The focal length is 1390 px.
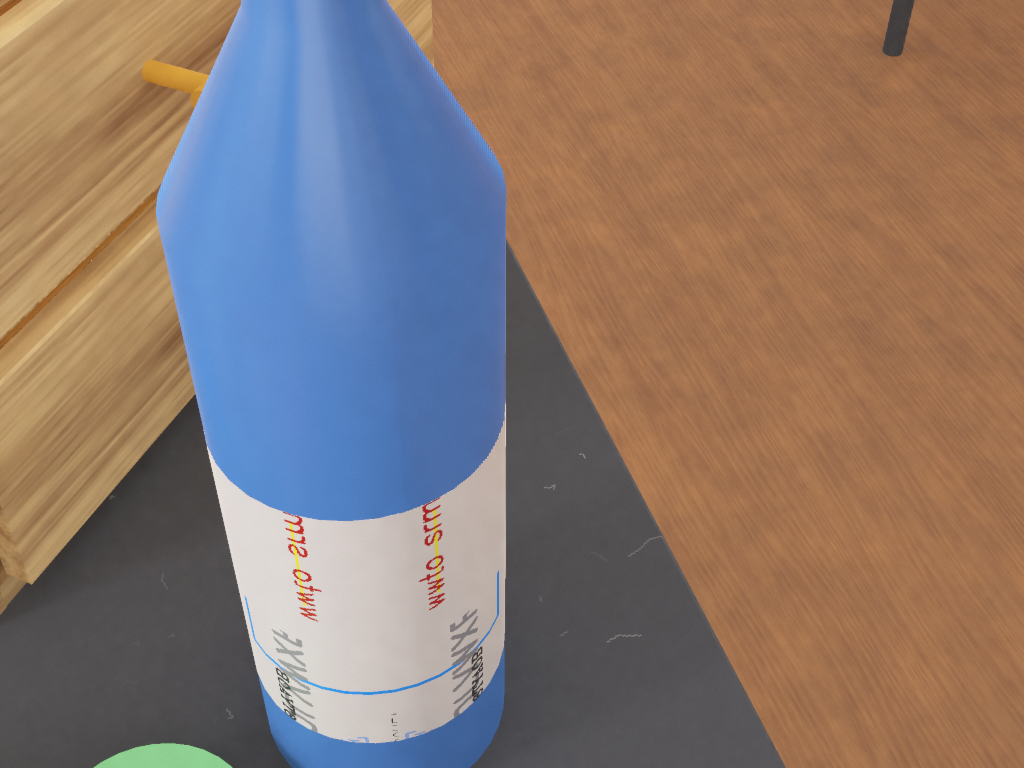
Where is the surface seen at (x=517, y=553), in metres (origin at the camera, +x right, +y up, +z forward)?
(0.002, -0.069, 0.562)

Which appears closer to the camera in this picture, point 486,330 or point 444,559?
point 486,330

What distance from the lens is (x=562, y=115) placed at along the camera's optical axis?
6.047 ft

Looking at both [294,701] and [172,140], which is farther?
[172,140]

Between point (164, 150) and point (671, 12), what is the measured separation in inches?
63.46

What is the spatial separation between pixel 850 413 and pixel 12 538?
1091 mm

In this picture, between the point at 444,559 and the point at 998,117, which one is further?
the point at 998,117

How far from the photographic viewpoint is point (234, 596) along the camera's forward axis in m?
0.546

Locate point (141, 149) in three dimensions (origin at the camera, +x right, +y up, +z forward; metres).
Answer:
(-0.137, 0.087, 0.514)

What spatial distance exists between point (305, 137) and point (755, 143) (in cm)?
155.7

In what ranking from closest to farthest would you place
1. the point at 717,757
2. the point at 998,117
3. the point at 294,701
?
the point at 294,701 < the point at 717,757 < the point at 998,117

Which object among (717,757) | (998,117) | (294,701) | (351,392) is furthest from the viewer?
(998,117)

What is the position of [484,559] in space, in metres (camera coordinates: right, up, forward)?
(-0.008, -0.053, 0.422)

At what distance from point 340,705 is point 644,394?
3.473 feet

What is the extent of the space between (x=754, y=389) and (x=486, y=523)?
1106 mm

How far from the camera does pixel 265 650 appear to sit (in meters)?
0.443

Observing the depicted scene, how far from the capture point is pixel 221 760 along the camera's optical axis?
0.475 metres

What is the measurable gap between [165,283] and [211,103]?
24.8 cm

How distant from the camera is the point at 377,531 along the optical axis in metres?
0.379

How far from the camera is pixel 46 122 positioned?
0.460 m

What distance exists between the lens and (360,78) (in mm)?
308

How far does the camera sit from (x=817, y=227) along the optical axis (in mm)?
1679

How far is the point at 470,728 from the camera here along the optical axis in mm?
477
